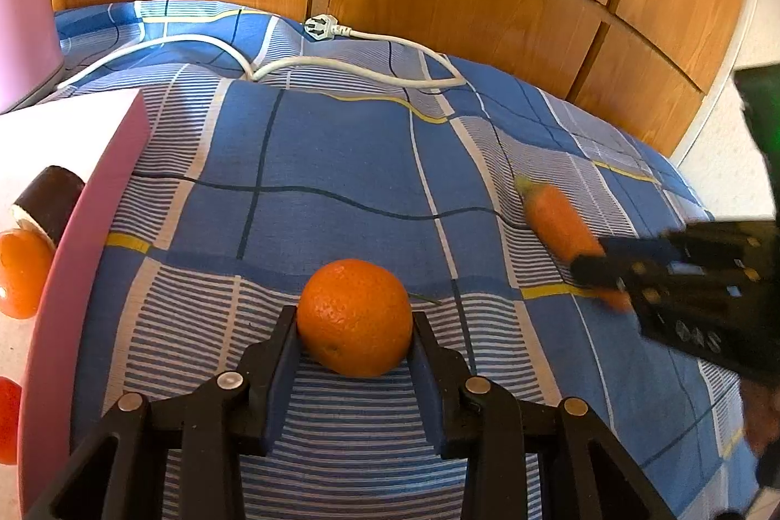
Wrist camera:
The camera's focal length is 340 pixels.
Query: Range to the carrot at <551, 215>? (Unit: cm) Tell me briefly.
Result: Along the camera's viewing axis, the carrot at <551, 215> is 17.1 cm out.
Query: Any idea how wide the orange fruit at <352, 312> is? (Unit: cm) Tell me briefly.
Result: The orange fruit at <352, 312> has a width of 3.6 cm.
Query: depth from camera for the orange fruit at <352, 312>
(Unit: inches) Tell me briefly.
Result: The orange fruit at <352, 312> is at a depth of 3.7 in.
